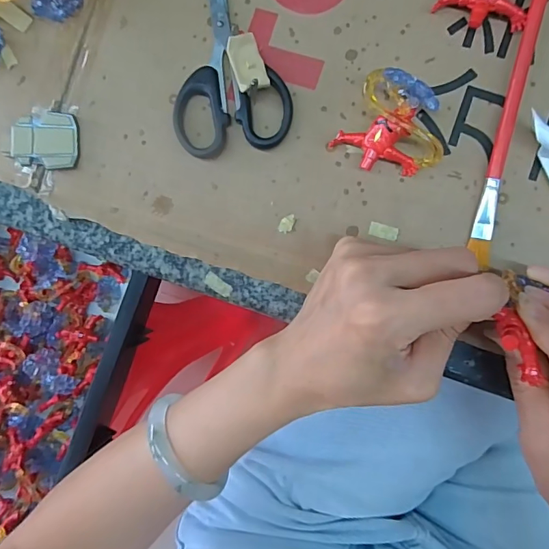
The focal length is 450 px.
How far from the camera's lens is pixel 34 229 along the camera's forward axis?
294 millimetres

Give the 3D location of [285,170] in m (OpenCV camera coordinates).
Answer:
(0.007, -0.062, 0.258)

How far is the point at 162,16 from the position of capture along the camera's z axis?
0.263m

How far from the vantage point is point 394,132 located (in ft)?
0.759

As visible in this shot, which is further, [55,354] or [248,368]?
[55,354]

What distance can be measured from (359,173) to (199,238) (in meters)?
0.100

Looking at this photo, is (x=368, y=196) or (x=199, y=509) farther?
(x=199, y=509)

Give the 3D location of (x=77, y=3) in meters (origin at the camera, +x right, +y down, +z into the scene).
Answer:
(-0.120, -0.167, 0.269)

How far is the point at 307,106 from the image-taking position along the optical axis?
0.256 m

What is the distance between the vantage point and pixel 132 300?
1.437 feet

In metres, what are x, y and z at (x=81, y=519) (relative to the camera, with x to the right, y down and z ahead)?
(-0.116, 0.146, 0.285)

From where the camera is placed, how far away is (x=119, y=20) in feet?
0.879

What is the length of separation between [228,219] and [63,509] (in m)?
0.205

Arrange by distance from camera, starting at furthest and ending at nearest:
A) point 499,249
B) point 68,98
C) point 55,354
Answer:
point 55,354 → point 68,98 → point 499,249

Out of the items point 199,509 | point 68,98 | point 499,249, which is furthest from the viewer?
point 199,509

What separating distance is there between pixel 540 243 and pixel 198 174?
7.72 inches

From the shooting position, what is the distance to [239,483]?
372 millimetres

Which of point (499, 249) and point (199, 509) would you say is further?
point (199, 509)

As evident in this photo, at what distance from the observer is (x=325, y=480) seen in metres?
0.349

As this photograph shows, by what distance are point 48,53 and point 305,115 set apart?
0.166m

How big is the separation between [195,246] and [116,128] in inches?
3.43

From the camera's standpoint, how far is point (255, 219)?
26.1cm

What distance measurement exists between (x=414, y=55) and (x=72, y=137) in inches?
8.21
